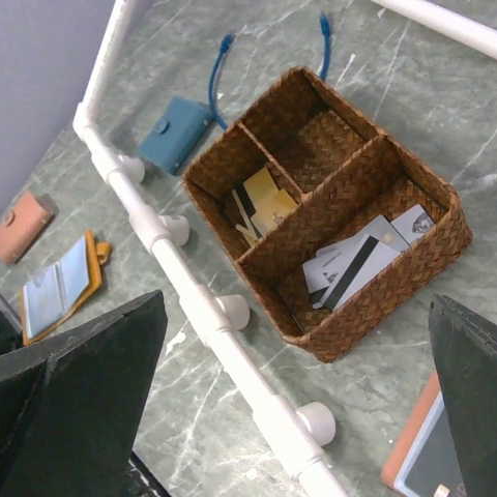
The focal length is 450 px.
### How far does the blue cover located at [177, 132] extend at its longest?
Around 10.3 cm.

### please estimate depth for the blue cover located at [177, 132]
Around 62.5 cm.

